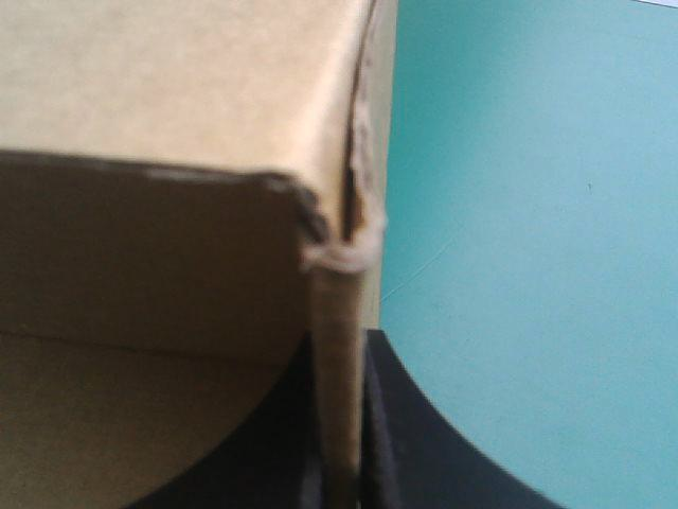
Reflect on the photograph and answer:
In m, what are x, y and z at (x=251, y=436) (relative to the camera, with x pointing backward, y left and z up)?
(-0.077, 0.013, -0.030)

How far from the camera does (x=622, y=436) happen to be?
0.213 m

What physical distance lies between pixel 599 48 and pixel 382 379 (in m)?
0.356

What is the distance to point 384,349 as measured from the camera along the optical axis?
4.25 inches

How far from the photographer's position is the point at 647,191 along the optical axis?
0.288 m

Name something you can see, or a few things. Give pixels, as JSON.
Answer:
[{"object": "side wall", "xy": [339, 319]}]

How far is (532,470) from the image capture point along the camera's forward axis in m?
0.207

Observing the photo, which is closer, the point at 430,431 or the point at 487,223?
the point at 430,431

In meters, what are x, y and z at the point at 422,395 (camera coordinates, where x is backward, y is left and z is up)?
(-0.091, -0.015, -0.029)

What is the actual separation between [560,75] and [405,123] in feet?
0.369

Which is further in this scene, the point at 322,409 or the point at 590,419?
the point at 590,419

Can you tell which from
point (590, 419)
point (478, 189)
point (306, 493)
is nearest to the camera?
point (306, 493)

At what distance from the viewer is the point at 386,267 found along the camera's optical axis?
270 millimetres

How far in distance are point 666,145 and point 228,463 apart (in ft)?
1.066

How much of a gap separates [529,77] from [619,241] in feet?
0.451

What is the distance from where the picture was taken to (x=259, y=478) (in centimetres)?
6.5

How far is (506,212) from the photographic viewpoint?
0.286 metres

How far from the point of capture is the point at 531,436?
21.5cm
